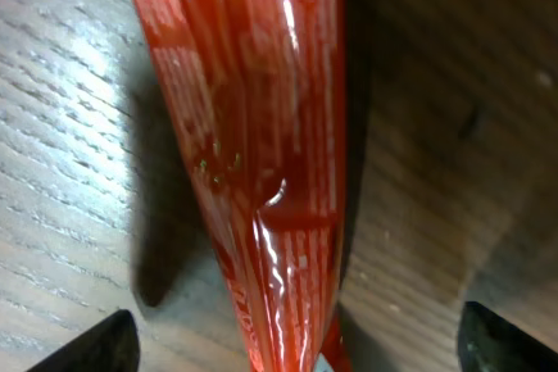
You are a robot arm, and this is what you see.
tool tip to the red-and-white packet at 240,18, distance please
0.070 m.

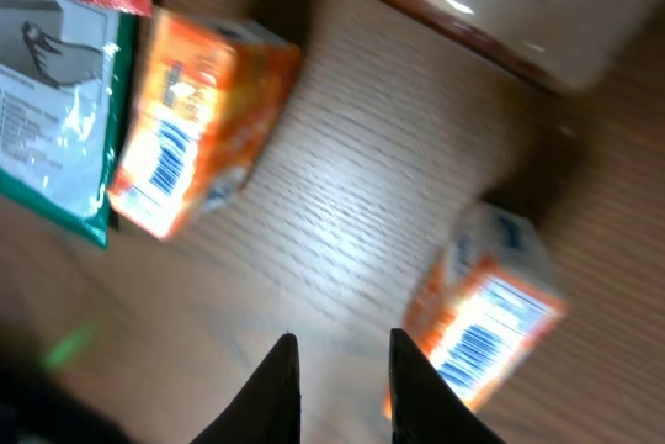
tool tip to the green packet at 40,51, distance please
0.181 m.

